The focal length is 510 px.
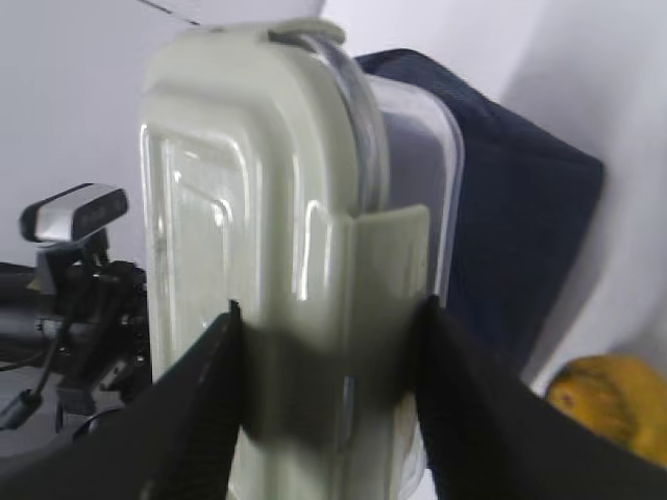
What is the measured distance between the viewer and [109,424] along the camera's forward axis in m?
0.074

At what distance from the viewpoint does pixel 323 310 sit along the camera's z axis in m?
0.091

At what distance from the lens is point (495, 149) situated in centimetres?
26.0

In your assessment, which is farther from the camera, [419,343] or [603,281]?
[603,281]

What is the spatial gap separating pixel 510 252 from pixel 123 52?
2.124 feet

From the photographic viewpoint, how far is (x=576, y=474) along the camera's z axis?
6.0cm

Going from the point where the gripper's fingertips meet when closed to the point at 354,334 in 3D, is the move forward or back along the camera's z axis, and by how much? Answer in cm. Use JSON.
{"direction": "back", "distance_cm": 2.8}

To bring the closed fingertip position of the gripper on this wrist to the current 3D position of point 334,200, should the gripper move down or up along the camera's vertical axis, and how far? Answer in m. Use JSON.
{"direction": "up", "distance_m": 0.031}

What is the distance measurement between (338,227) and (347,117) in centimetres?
1.9

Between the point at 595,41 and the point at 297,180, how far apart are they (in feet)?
1.174

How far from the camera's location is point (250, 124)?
93mm

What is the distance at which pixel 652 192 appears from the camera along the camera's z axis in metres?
0.308

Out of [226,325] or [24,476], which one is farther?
[226,325]

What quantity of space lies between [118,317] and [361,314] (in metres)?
0.325

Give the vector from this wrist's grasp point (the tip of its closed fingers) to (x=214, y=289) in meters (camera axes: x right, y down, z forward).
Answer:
(-0.028, -0.012, 0.001)

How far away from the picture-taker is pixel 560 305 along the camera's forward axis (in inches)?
13.38

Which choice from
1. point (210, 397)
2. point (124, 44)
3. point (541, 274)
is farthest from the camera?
point (124, 44)

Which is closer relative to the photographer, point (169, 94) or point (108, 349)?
point (169, 94)

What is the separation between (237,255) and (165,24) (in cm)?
72.5

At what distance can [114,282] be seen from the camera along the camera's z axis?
1.227 feet

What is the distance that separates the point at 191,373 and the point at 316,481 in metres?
0.039

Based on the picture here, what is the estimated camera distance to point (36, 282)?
374 millimetres

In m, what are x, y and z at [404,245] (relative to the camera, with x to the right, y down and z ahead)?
(0.012, 0.003, 0.092)

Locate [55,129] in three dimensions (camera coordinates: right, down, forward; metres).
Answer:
(-0.397, -0.144, 0.730)

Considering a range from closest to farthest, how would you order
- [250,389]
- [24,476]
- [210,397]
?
[24,476], [210,397], [250,389]

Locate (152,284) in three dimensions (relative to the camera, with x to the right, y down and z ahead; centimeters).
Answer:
(-5.5, 1.6, 15.5)

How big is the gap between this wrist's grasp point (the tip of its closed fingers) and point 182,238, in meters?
0.046
